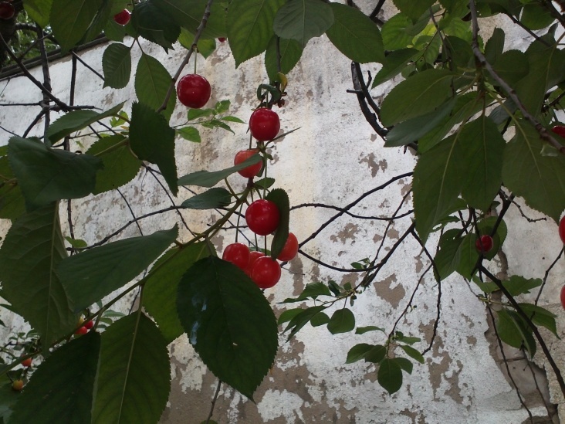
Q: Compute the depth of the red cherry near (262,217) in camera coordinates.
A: around 15.6 inches
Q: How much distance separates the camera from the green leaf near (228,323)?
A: around 12.9 inches
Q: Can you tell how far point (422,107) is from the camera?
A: around 17.0 inches
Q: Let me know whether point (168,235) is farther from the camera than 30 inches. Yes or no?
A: no
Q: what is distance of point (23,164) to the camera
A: around 12.2 inches
